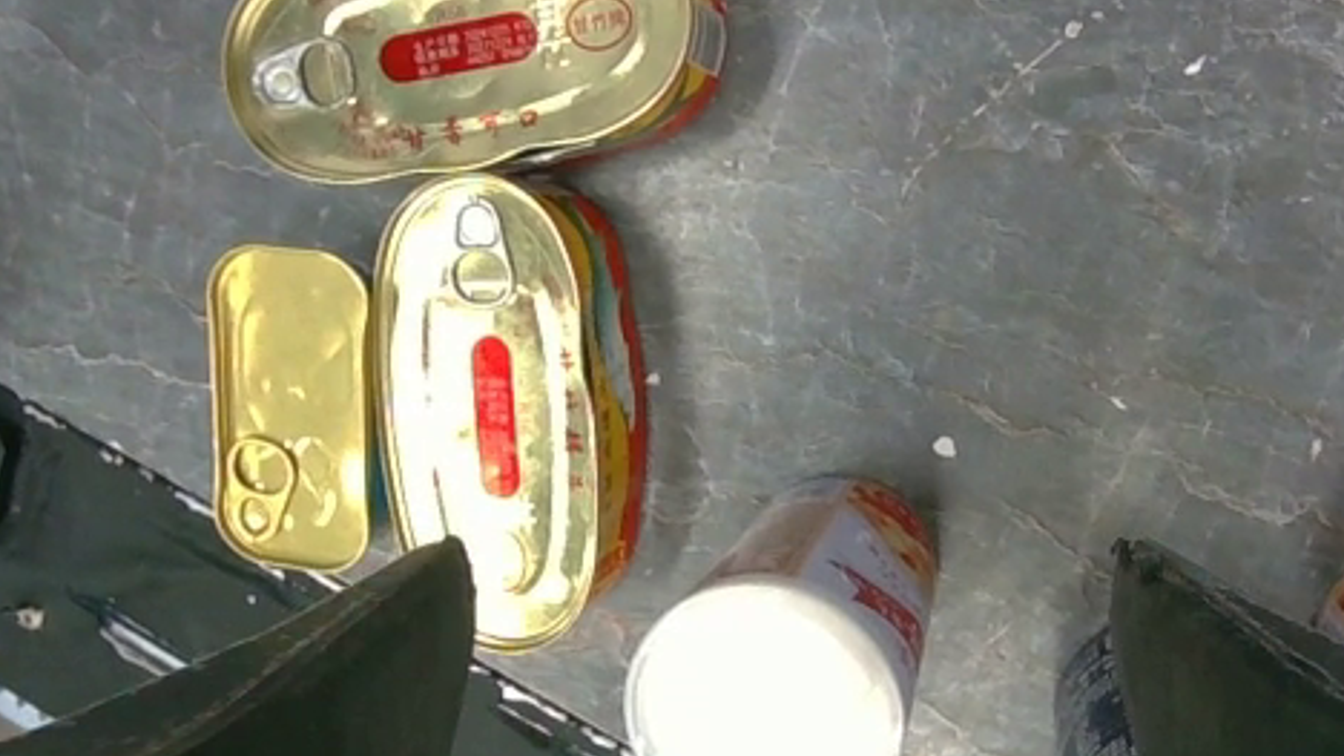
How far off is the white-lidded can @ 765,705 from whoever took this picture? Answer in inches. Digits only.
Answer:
10
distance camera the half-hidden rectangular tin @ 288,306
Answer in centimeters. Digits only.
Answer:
34
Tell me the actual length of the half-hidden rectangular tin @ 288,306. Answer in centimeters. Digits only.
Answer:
10
